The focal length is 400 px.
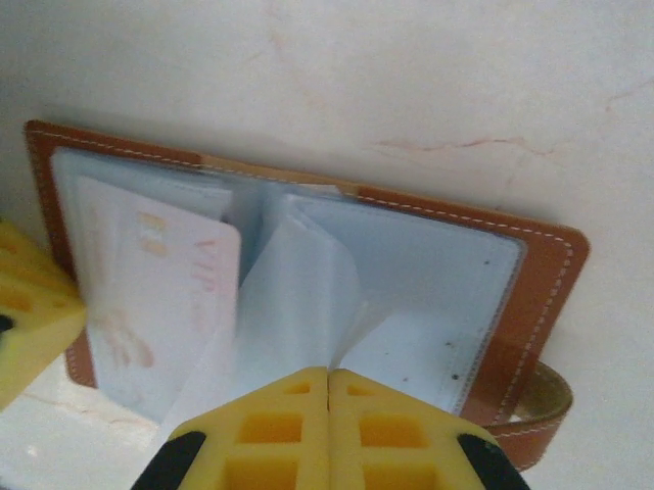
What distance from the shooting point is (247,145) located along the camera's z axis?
0.113m

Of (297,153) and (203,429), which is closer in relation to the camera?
(203,429)

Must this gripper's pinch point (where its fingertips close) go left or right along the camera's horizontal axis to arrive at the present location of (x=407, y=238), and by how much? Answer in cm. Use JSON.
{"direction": "right", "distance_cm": 2.1}

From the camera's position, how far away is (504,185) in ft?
0.342

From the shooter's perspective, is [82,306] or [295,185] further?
[82,306]

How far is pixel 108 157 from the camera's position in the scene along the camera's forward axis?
11.6cm

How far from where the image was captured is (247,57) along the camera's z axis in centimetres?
10.4

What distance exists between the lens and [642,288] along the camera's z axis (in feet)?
0.353

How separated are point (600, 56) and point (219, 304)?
0.378 feet

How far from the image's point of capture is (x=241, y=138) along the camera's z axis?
113 mm

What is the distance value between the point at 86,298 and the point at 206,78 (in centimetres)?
8.3

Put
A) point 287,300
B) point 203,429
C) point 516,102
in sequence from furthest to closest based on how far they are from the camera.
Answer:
point 287,300 > point 516,102 > point 203,429

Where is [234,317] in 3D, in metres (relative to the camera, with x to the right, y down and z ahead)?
(-0.027, 0.022, 0.120)

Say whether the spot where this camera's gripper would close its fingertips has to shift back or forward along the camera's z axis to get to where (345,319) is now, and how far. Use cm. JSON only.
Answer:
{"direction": "forward", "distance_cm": 2.5}

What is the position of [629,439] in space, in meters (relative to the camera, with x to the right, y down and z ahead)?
(0.096, 0.061, 0.126)

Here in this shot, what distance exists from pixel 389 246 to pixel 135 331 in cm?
8.8

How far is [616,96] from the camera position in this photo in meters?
0.092

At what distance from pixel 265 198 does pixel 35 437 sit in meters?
0.171

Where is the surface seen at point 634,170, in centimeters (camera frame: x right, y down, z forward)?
(7.6, -1.8, 9.7)

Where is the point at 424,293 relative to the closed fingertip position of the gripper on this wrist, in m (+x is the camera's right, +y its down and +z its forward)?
(0.027, -0.020, 0.020)

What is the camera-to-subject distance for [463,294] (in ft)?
0.368

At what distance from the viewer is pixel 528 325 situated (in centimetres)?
11.2

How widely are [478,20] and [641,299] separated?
8.6 centimetres

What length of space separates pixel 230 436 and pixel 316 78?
3.33 inches

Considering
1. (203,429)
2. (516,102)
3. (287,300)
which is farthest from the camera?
(287,300)

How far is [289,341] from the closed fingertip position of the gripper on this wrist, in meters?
0.030
